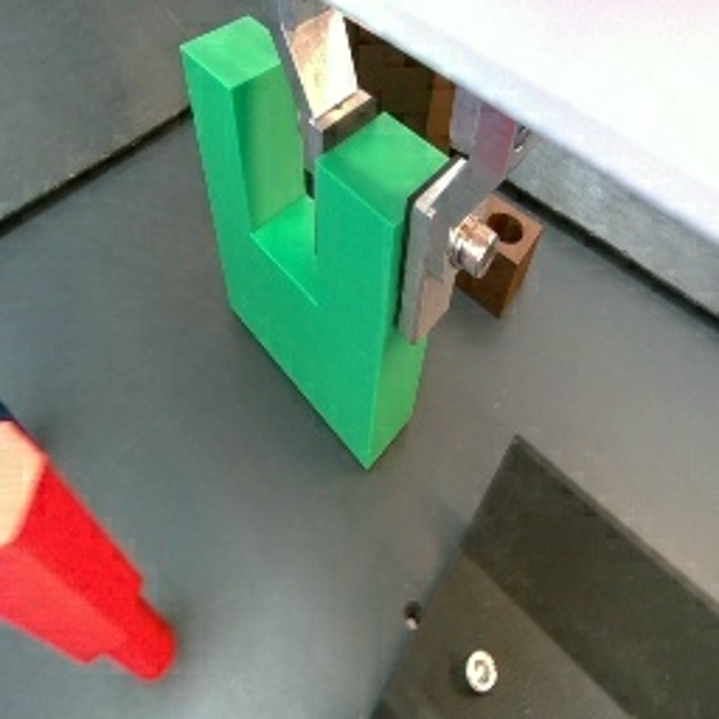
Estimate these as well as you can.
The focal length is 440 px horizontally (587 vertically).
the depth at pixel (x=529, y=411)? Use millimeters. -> 211 mm.
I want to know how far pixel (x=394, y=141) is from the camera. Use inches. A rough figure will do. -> 5 in.
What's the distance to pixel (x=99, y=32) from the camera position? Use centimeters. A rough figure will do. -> 27 cm.
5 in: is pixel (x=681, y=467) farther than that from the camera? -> Yes.
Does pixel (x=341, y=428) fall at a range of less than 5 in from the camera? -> No.
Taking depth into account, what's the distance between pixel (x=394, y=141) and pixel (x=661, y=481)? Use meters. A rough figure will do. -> 0.17 m.
